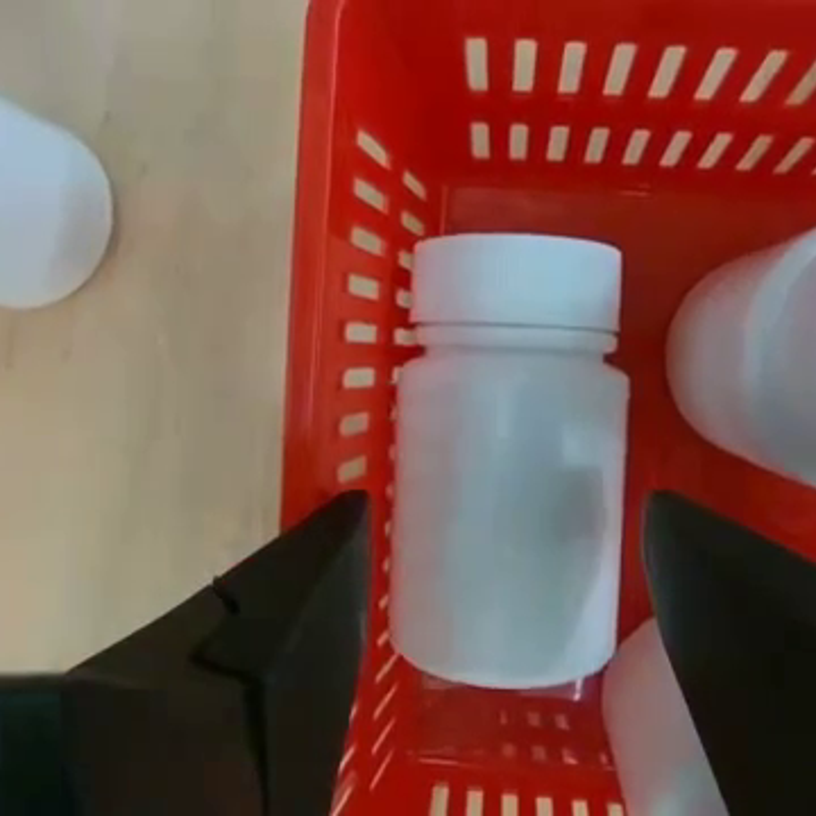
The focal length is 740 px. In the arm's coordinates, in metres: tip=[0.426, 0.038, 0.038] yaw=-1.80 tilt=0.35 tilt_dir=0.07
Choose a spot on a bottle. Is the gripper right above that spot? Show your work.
Bottle: at (511, 393)
Spot straight below the gripper: (525, 521)
Offset right in the picture ≈ -0.003 m
Offset up in the picture ≈ 0.020 m
Picture right, in the arm's axes = (cos(yaw), sin(yaw)) = (cos(-1.80), sin(-1.80)) = (-0.227, -0.974)
Picture up, in the arm's axes = (-sin(yaw), cos(yaw)) = (0.974, -0.227)
Move = offset right × picture right + offset up × picture up = -0.003 × (-0.227, -0.974) + 0.020 × (0.974, -0.227) = (0.020, -0.002) m
Target = tip + move = (0.426, 0.038) + (0.020, -0.002) = (0.446, 0.036) m
Distance to move = √(0.020² + (-0.002)²) = 0.02010 m
Lined up (within 0.02 m)? 0.02010 ≥ 0.02, so no
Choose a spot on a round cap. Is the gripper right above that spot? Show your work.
Round cap: at (495, 279)
Spot straight below the gripper: (525, 521)
Offset right in the picture ≈ -0.005 m
Offset up in the picture ≈ 0.037 m
Picture right, in the arm's axes = (cos(yaw), sin(yaw)) = (cos(-1.80), sin(-1.80)) = (-0.227, -0.974)
Picture up, in the arm's axes = (-sin(yaw), cos(yaw)) = (0.974, -0.227)
Move = offset right × picture right + offset up × picture up = -0.005 × (-0.227, -0.974) + 0.037 × (0.974, -0.227) = (0.037, -0.004) m
Target = tip + move = (0.426, 0.038) + (0.037, -0.004) = (0.463, 0.034) m
Distance to move = √(0.037² + (-0.004)²) = 0.037 m
Lined up (within 0.02 m)? 0.037 ≥ 0.02, so no
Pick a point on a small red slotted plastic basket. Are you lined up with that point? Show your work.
Small red slotted plastic basket: at (672, 128)
Spot straight below the gripper: (525, 521)
Offset right in the picture ≈ 0.025 m
Offset up in the picture ≈ 0.065 m
Picture right, in the arm's axes = (cos(yaw), sin(yaw)) = (cos(-1.80), sin(-1.80)) = (-0.227, -0.974)
Picture up, in the arm's axes = (-sin(yaw), cos(yaw)) = (0.974, -0.227)
Move = offset right × picture right + offset up × picture up = 0.025 × (-0.227, -0.974) + 0.065 × (0.974, -0.227) = (0.058, -0.039) m
Target = tip + move = (0.426, 0.038) + (0.058, -0.039) = (0.484, -0.001) m
Distance to move = √(0.058² + (-0.039)²) = 0.070 m
Lined up (within 0.02 m)? 0.070 ≥ 0.02, so no
